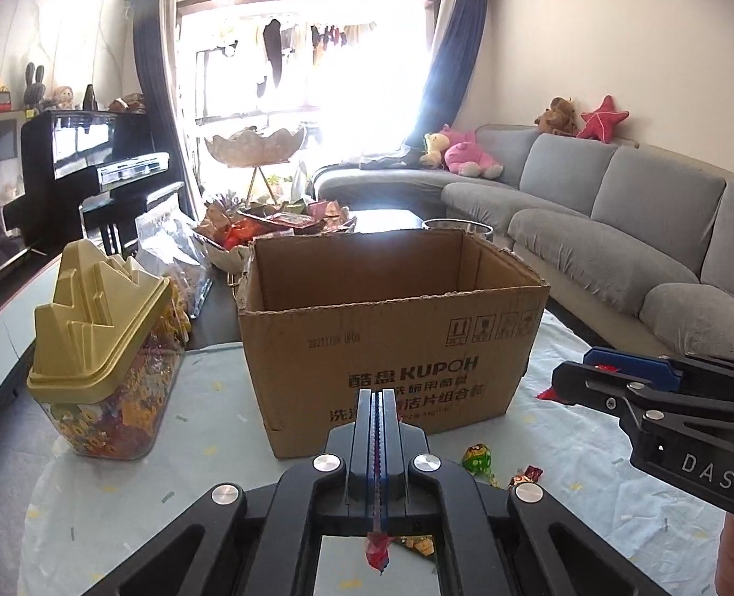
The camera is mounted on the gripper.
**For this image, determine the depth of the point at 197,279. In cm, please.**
Its depth is about 52.0 centimeters.

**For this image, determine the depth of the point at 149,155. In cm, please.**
Its depth is about 161.6 centimeters.

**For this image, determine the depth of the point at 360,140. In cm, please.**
Its depth is about 379.2 centimeters.

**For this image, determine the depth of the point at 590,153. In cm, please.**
Its depth is about 139.0 centimeters.

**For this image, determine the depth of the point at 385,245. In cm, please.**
Its depth is about 33.3 centimeters.

